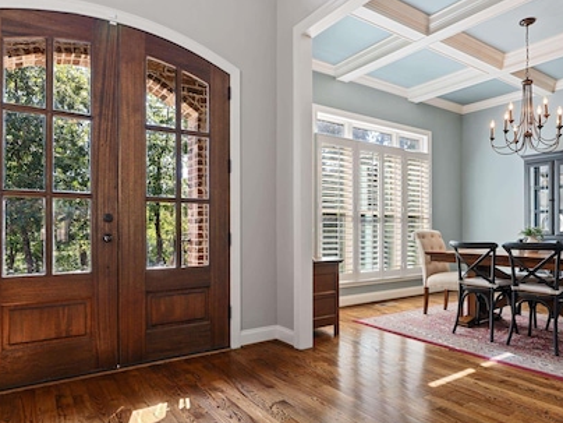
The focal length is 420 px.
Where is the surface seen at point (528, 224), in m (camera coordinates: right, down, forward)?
(3.33, 0.17, 5.22)

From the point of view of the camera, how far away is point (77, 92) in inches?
118

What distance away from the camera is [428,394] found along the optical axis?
7.78ft

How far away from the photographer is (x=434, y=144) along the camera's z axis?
618 cm

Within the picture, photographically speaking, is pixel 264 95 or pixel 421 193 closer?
pixel 264 95

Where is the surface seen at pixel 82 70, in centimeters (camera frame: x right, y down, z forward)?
(-130, -93, 301)

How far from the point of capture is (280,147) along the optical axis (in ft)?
12.1

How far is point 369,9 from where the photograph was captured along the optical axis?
3.65m

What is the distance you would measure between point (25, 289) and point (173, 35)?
201cm

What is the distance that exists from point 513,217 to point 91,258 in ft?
17.9

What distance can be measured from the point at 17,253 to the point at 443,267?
414cm

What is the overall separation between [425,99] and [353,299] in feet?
9.99

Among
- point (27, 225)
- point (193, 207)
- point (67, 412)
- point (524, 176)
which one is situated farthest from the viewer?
point (524, 176)

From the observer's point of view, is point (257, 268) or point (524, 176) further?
point (524, 176)

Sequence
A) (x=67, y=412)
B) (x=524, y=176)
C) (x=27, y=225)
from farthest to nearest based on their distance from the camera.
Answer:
(x=524, y=176), (x=27, y=225), (x=67, y=412)

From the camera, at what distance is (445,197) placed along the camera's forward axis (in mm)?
6306

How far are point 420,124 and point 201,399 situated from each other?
16.4 ft

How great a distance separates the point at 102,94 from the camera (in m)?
3.04

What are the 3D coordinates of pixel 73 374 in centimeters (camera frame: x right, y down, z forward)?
(-134, 107, 289)

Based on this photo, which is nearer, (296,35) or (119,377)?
(119,377)

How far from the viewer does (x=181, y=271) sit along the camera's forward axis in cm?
327

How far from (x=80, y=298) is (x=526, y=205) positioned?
17.0 feet

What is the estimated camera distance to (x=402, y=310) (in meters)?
4.76
